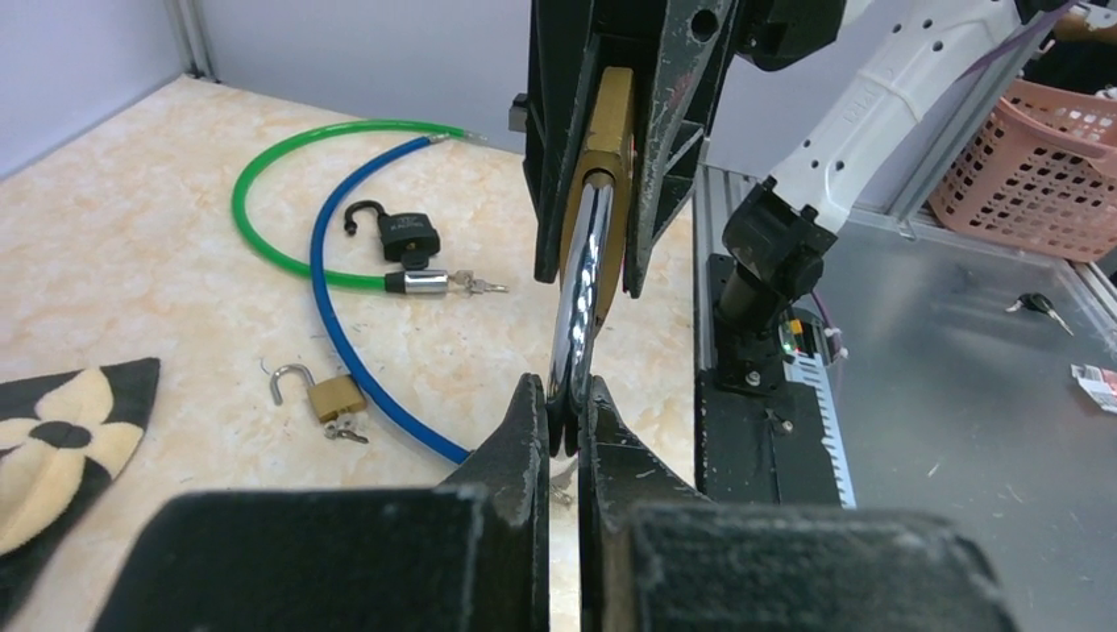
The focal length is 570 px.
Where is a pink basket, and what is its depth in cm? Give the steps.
Location: (1025, 196)
Endpoints: (1017, 247), (1050, 88)
Apparent size = √((1050 − 1017)² + (247 − 88)²) = 162 px
Actual size ≈ 23.2 cm
Depth = focal length × actual size / apparent size = 570 × 23.2 / 162 = 81.6 cm
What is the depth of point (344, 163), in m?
0.678
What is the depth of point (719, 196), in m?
0.769
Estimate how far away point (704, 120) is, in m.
0.203
